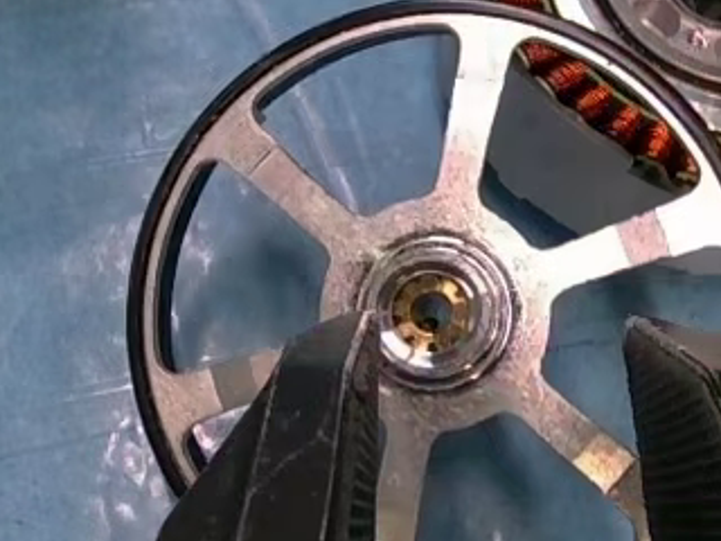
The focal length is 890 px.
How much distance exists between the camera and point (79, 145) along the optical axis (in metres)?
0.16

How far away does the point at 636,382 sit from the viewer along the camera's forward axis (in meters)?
0.10

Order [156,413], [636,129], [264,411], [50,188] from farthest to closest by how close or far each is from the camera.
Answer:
1. [50,188]
2. [636,129]
3. [156,413]
4. [264,411]

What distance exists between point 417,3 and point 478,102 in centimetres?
1.6

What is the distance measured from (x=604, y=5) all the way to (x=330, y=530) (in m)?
0.11

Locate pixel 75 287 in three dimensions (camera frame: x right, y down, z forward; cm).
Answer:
(-4.7, 0.3, 15.0)

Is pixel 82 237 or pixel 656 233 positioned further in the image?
pixel 82 237

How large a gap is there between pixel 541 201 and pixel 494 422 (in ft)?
0.13

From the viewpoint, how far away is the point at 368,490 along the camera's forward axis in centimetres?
7.6

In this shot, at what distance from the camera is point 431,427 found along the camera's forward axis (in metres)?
0.10

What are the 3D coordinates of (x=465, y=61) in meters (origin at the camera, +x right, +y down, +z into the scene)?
(0.015, -0.029, 0.122)

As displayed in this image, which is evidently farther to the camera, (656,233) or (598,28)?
(598,28)

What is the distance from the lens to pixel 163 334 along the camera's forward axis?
11.3 centimetres

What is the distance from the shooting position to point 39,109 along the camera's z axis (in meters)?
0.16

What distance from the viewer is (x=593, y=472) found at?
4.01 inches

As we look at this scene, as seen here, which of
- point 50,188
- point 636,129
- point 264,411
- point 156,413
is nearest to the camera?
point 264,411

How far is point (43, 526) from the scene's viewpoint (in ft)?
0.44

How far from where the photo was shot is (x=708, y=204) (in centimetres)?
11.8

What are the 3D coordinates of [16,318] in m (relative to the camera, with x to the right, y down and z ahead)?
(-0.055, 0.008, 0.147)

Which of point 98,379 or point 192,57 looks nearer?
point 98,379

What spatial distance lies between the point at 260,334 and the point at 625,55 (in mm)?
72

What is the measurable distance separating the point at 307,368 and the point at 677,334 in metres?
0.04
